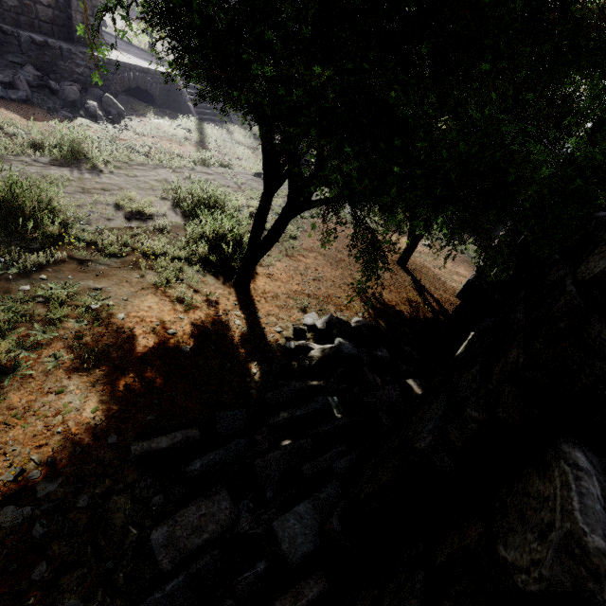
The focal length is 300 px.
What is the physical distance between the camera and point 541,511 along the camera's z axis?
44.1 inches

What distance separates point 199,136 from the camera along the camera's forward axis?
531 inches

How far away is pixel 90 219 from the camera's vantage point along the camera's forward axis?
619cm

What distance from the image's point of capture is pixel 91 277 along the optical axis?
5.01m

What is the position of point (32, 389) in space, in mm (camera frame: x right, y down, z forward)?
(-3011, 965, 3375)

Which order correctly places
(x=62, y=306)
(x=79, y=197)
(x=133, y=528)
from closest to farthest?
(x=133, y=528) → (x=62, y=306) → (x=79, y=197)

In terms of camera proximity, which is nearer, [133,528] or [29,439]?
[133,528]

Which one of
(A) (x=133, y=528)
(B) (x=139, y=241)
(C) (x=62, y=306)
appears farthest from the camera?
(B) (x=139, y=241)

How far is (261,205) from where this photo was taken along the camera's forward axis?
5.50 meters

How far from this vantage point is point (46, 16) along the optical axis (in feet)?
37.4

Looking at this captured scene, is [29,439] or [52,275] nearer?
[29,439]

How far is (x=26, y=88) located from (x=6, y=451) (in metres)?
12.7

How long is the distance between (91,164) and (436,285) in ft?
36.3

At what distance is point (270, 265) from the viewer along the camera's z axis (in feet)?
24.8

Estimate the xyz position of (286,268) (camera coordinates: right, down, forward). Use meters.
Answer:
(-0.42, -0.88, 7.68)

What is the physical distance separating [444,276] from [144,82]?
52.2ft

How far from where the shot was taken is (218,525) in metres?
2.84

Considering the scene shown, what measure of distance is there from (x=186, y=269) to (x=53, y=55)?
38.8ft

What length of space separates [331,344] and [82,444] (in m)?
3.79

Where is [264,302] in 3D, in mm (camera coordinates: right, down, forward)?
(-793, -10, 6266)

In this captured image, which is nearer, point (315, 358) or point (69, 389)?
point (69, 389)

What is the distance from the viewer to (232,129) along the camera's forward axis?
56.0 ft

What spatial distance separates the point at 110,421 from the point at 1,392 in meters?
1.13
